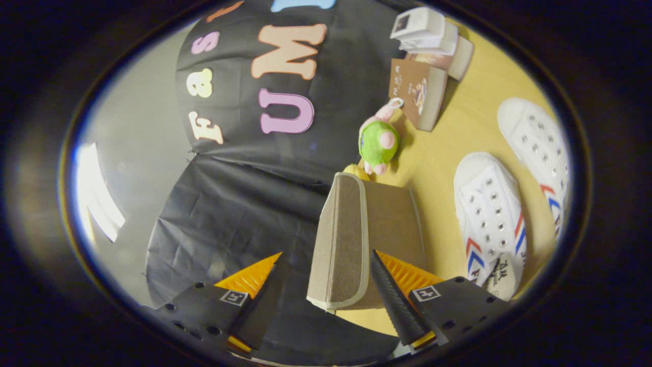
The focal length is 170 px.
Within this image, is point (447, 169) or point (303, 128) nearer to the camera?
point (447, 169)

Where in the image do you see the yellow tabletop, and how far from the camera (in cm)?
(448, 153), 24.1 cm

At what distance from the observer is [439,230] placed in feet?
0.764

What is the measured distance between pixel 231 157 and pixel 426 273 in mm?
1396

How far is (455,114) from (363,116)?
1.942 ft

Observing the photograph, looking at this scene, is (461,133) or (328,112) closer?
(461,133)

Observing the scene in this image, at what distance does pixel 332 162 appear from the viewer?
1037 mm

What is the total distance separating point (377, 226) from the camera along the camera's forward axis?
238mm

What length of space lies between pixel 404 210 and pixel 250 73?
0.940 metres

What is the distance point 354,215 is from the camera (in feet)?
0.789

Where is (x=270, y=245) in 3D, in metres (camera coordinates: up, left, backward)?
(-0.371, 0.351, -0.884)

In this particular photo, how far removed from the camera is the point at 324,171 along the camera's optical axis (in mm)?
1117

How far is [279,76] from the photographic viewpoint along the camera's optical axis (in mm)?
591

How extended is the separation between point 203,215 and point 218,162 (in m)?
0.527

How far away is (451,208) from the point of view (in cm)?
21.9

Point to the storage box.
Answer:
(392, 224)

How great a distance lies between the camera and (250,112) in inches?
31.26

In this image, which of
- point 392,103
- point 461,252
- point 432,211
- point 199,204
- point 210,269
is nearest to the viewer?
point 461,252

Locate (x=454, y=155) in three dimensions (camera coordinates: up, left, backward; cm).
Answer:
(6.8, -21.5, -22.5)
